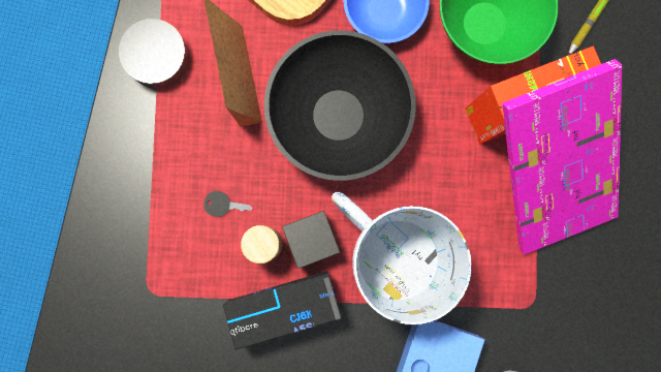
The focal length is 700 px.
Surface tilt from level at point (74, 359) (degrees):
0°
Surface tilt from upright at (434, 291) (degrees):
8°
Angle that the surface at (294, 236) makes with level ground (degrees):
0°
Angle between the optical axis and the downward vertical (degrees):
4°
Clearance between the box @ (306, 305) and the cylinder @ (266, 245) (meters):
0.024 m
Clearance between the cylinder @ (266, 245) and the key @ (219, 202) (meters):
0.017 m
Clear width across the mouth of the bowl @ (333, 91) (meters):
0.123 m
